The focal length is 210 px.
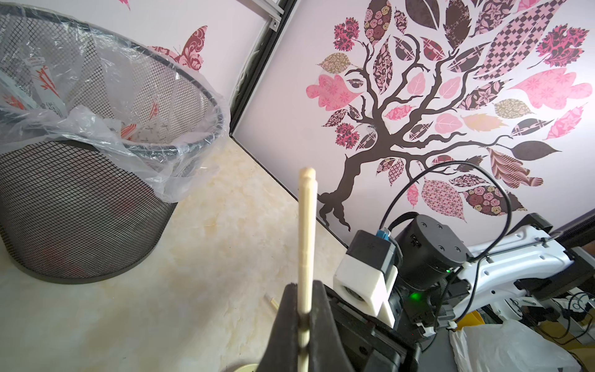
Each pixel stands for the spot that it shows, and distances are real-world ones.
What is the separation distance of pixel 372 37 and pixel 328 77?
6.42 inches

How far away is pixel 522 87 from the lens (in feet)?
1.727

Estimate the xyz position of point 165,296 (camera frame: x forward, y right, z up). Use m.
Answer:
(0.351, -0.227, -0.186)

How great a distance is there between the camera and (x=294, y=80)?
2.440ft

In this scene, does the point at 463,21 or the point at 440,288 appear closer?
the point at 440,288

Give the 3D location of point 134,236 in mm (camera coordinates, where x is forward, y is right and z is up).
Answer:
(288, -230, -75)

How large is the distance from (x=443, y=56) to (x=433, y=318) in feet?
2.023

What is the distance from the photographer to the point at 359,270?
0.476ft

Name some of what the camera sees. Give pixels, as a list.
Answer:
- black mesh bin (81, 205)

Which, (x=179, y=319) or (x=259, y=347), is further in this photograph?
(x=259, y=347)

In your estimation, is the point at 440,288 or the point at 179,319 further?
the point at 179,319

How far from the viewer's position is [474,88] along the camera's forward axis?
0.563 meters

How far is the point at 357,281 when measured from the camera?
0.141 meters

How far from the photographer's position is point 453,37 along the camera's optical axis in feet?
1.810

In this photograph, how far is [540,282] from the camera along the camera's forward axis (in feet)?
1.097

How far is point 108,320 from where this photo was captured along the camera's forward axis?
0.293 meters

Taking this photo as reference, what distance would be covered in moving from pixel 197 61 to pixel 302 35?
1.133 feet

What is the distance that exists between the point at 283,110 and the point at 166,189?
614 millimetres
